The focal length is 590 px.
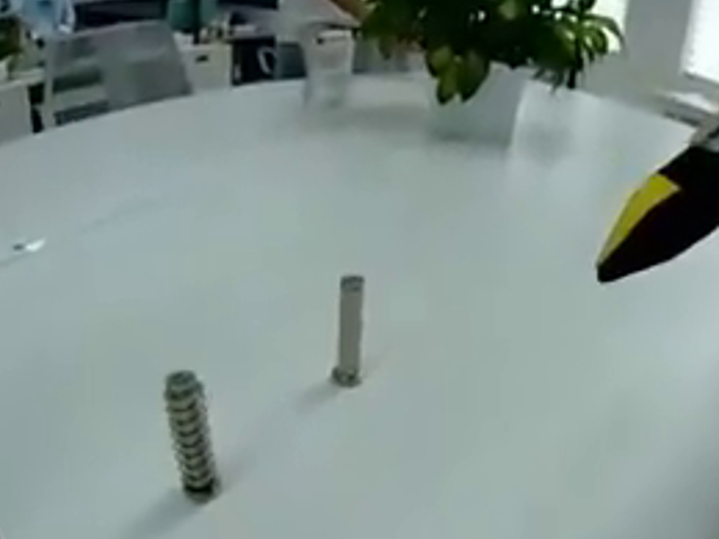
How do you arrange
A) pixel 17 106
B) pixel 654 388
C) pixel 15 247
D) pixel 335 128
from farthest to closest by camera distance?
pixel 17 106
pixel 335 128
pixel 15 247
pixel 654 388

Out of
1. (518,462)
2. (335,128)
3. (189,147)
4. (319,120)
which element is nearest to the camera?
(518,462)

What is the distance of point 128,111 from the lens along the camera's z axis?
110.0 cm

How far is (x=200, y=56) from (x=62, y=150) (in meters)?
2.587

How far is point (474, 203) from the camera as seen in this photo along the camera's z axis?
58.9 centimetres

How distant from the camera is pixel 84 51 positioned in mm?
2558

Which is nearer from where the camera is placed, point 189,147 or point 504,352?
point 504,352

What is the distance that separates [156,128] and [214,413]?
756mm

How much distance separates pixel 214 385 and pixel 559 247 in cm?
33.4

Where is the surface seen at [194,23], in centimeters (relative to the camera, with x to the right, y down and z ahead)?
(-120.0, -187.3, 394.5)

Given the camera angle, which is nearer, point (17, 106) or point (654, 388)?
point (654, 388)

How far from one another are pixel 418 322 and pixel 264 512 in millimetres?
175

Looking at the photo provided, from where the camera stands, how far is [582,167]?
0.802 metres

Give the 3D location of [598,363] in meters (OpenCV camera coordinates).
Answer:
(0.146, 0.053, 0.334)

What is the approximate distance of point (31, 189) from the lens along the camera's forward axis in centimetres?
65.1

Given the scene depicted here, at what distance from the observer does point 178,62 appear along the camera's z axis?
252.8 cm

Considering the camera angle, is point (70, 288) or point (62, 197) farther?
point (62, 197)

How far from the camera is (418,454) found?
0.839ft

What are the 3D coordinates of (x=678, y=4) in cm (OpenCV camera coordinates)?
(270.2, -263.1, 437.9)

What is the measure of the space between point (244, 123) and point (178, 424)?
781mm

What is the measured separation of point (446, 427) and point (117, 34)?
2.925 metres

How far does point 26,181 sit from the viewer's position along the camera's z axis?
0.692 m

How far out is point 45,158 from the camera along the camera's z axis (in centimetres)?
79.6
